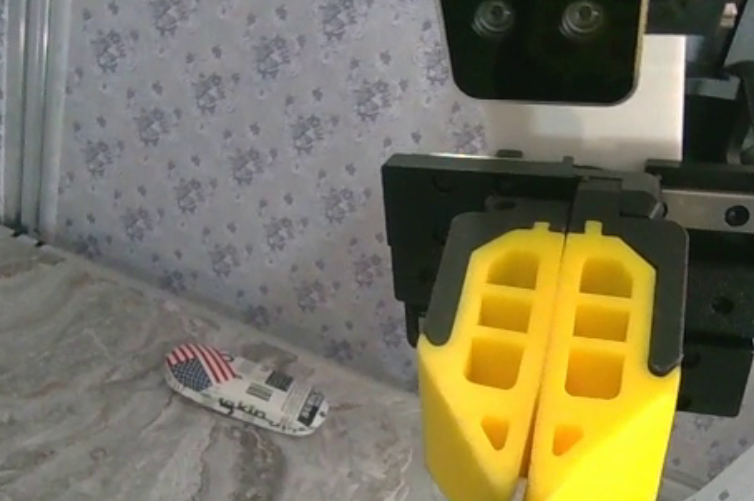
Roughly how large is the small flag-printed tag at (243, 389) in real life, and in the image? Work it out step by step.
Actual size: about 16.4 cm
Opposite edges: (165, 362), (324, 418)
Size in the image = sqrt((324 - 165)^2 + (418 - 362)^2) = 169 px
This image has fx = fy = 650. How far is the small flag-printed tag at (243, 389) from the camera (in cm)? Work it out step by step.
Depth = focal length * actual size / size in the image = 650 * 16.4 / 169 = 63.1 cm
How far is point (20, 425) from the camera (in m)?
0.550
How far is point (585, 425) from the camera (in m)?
0.115
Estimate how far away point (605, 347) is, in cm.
12.5
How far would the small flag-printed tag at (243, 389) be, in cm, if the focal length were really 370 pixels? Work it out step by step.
Depth = focal length * actual size / size in the image = 370 * 16.4 / 169 = 35.9 cm
